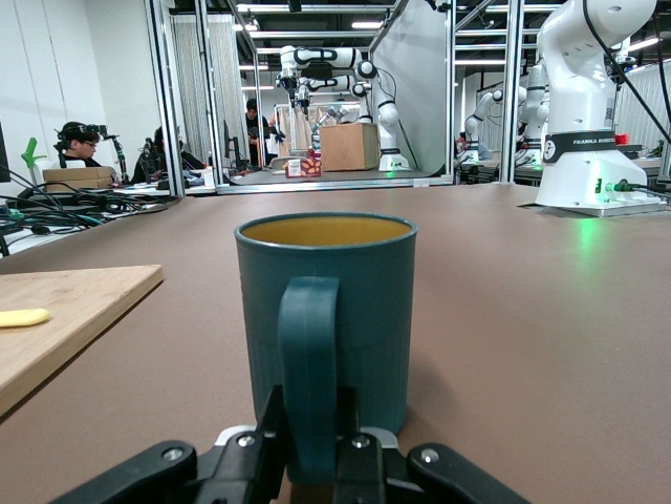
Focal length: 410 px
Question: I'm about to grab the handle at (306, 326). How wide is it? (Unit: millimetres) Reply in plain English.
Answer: Width-wise, the handle at (306, 326) comes in at 17 millimetres.

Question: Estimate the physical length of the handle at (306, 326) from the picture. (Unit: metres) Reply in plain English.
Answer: A ruler laid along the handle at (306, 326) would read about 0.068 metres.

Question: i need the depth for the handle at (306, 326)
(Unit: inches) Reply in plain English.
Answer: The distance from the camera to the handle at (306, 326) is 5.0 inches.

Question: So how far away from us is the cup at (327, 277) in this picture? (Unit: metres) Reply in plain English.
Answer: The cup at (327, 277) appears at a camera distance of 0.146 metres.

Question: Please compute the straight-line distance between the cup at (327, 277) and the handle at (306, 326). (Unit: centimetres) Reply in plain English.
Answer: Taking depth into account, the cup at (327, 277) and the handle at (306, 326) are 2.5 centimetres apart.

